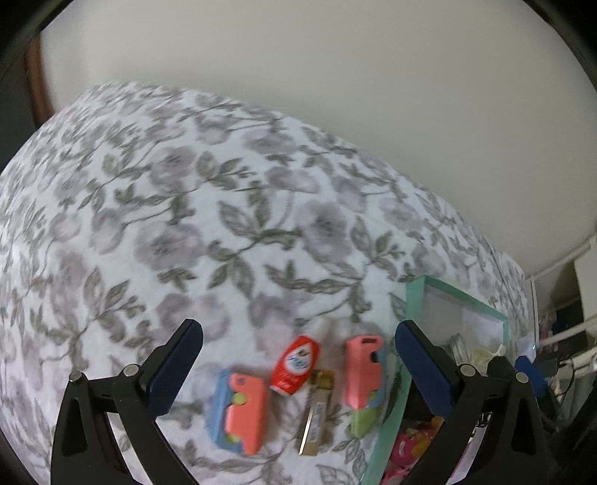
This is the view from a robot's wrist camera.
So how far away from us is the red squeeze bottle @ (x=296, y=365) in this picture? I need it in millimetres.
The camera is 171 mm from the red squeeze bottle @ (x=296, y=365).
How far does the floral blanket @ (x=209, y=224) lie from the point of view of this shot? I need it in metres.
Looks like 0.223 m.
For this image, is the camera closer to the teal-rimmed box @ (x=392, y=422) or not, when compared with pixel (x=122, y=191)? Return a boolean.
True
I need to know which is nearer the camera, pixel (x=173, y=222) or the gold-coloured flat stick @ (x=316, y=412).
The gold-coloured flat stick @ (x=316, y=412) is nearer the lens.
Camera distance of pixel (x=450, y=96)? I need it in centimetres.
The camera is 22.6 cm from pixel (x=450, y=96).
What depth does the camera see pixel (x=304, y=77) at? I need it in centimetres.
The depth is 29.0 cm.
